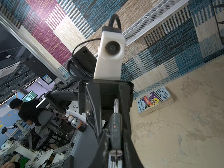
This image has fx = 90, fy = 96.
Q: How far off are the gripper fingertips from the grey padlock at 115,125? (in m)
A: ~0.014 metres
